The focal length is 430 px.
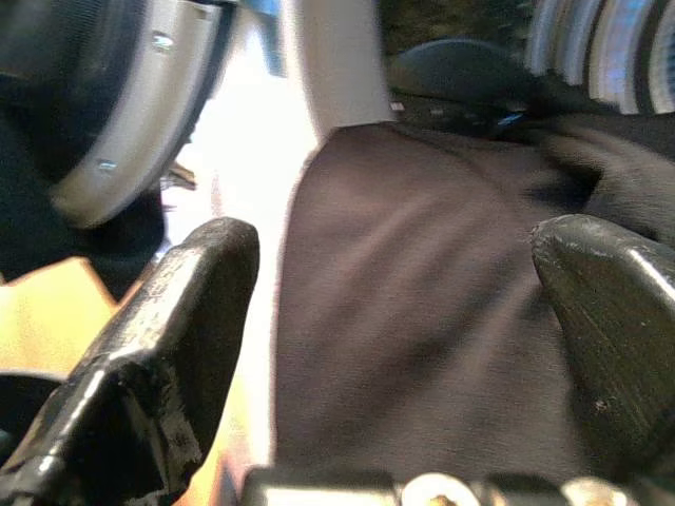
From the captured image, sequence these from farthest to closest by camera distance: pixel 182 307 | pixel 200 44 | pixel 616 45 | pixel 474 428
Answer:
pixel 616 45 → pixel 200 44 → pixel 474 428 → pixel 182 307

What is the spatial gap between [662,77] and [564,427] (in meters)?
0.673

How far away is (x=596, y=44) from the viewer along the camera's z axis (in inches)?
22.87

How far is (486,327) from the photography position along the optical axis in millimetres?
107

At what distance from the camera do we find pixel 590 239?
0.081 meters

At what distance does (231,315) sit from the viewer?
7.7 cm

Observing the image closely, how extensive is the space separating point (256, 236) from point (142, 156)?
19.5 centimetres

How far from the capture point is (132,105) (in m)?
0.244

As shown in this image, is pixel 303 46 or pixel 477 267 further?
pixel 303 46

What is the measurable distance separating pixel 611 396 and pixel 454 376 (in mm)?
36

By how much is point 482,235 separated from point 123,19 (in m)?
0.215

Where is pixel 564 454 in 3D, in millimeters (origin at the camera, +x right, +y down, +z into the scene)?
(47, 43, 87)

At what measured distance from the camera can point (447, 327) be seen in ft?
0.361

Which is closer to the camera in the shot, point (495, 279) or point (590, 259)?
point (590, 259)

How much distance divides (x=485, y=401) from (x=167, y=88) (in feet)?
0.748

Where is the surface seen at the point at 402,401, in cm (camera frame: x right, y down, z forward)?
(1.6, 3.8, 10.6)

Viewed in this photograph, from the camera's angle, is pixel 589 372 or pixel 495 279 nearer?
pixel 589 372

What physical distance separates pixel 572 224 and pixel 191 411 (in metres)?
0.083

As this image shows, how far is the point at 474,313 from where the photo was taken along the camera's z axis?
11.0cm

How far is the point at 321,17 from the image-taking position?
0.798ft

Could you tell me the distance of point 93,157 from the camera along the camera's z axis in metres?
0.258

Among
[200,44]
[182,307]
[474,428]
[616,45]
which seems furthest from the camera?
[616,45]

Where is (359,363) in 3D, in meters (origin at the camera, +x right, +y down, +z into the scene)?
(0.006, 0.030, 0.112)
